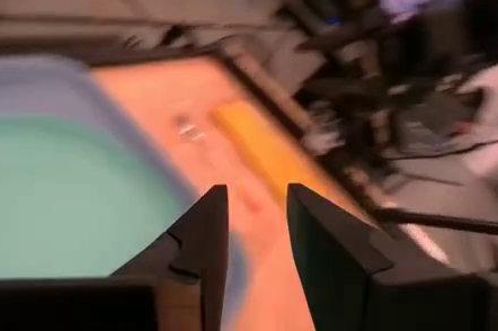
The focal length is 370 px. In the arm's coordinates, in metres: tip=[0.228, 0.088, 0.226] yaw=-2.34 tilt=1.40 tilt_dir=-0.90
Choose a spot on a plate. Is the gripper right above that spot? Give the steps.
Plate: at (3, 206)
Going straight down, the gripper lands: below the picture
Error right in the picture ≈ -0.069 m
Error up in the picture ≈ 0.133 m
Picture right, in the arm's axes = (cos(yaw), sin(yaw)) = (cos(-2.34), sin(-2.34)) = (-0.696, -0.718)
Picture up, in the arm's axes = (-sin(yaw), cos(yaw)) = (0.718, -0.696)
Move = error right × picture right + error up × picture up = -0.069 × (-0.696, -0.718) + 0.133 × (0.718, -0.696) = (0.144, -0.043) m
Target = tip + move = (0.228, 0.088) + (0.144, -0.043) = (0.372, 0.045) m
Length of the move = √(0.144² + (-0.043)²) = 0.150 m
Lined up (within 0.02 m)? 0.150 ≥ 0.02, so no
